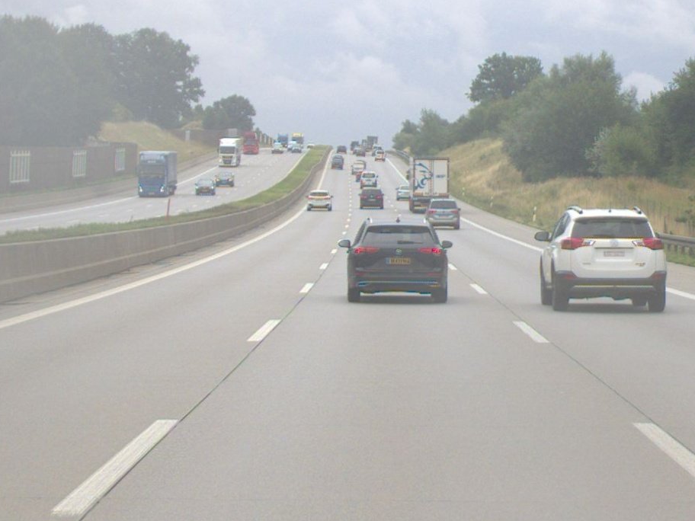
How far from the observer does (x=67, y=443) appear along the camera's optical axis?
17.4 m

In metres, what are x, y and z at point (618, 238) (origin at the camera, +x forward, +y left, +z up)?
(39.57, -4.11, 0.34)

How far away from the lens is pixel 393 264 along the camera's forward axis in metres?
42.6

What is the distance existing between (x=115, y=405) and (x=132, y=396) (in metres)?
0.98

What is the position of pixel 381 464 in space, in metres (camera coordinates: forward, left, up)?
(15.98, -0.21, -1.24)

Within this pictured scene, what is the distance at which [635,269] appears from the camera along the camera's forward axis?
1563 inches

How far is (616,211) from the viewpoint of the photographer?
4000 cm

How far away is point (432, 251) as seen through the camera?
4250cm

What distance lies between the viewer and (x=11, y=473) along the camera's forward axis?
1534 centimetres

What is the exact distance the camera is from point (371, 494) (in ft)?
46.8

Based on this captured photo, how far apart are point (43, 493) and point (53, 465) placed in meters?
1.52

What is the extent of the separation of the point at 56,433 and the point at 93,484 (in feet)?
11.0

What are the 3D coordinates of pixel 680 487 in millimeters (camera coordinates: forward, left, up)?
(14845, -1894, -1284)

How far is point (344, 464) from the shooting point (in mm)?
16106

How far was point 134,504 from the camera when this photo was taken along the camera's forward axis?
13528mm
